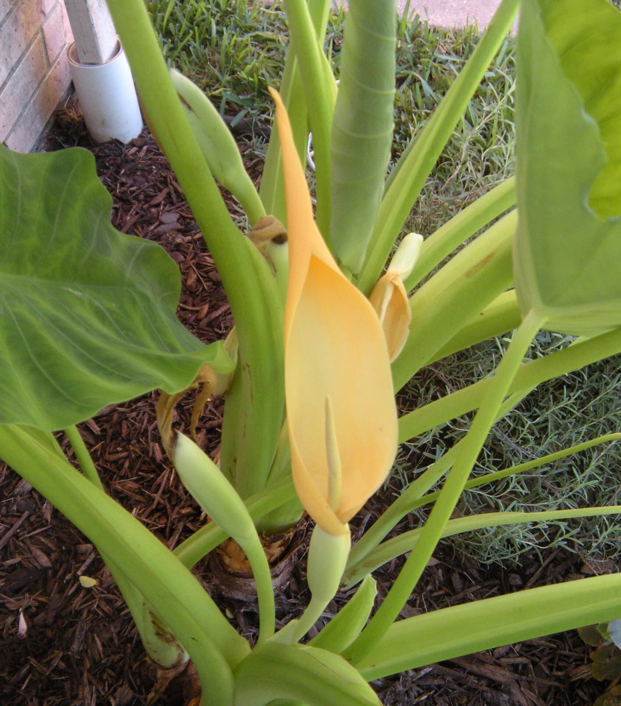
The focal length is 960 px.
The white pvc pipe at (106, 97) is farther from the camera than the spot at (131, 374) by sixty-seven centimetres.
For the spot at (313, 342) versus the spot at (153, 275), the deeper object is the spot at (153, 275).
Looking through the camera, the spot at (82, 285) is about eighty-six centimetres away.
